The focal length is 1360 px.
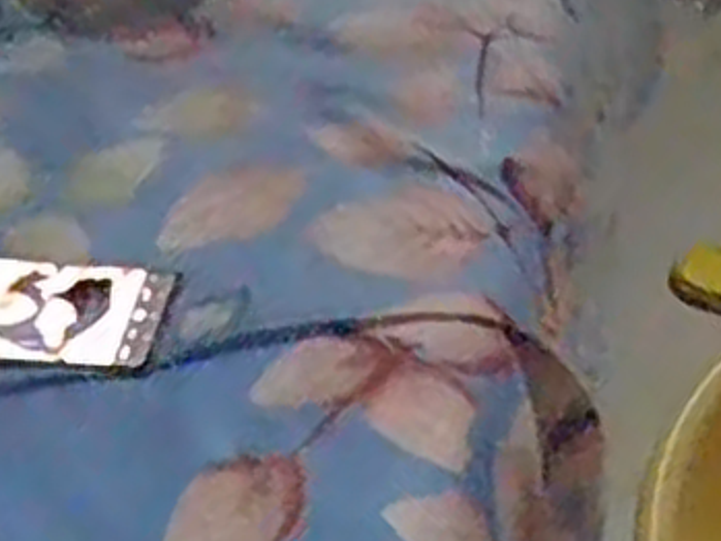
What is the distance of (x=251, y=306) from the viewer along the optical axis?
2.561 ft

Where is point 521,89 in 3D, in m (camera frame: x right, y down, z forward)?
(0.111, -0.125, 0.932)

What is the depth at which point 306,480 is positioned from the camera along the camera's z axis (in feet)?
2.29

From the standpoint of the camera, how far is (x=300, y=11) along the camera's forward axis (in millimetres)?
979

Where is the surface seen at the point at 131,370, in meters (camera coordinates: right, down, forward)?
(-0.123, 0.054, 0.759)

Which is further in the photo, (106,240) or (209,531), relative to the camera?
(106,240)

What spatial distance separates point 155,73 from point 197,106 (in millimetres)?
55

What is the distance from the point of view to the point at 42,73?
96.6 centimetres

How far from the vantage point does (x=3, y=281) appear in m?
0.81

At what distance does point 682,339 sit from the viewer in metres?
1.55

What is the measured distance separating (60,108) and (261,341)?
0.883 ft

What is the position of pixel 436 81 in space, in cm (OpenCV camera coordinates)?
(5.2, -12.8, 91.8)

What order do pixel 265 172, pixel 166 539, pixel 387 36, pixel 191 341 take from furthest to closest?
pixel 387 36
pixel 265 172
pixel 191 341
pixel 166 539

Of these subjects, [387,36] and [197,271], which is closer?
[197,271]

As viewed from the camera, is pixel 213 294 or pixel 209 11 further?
pixel 209 11

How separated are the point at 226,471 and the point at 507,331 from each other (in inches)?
7.44

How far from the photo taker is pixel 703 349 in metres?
1.56

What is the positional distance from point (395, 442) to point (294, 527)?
0.07 m

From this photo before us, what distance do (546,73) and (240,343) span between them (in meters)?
0.34

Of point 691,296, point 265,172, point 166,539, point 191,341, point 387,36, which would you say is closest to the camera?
point 166,539

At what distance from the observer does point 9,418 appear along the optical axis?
74.4 centimetres

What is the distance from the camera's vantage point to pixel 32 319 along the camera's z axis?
79.0 centimetres

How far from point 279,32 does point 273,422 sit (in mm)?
349
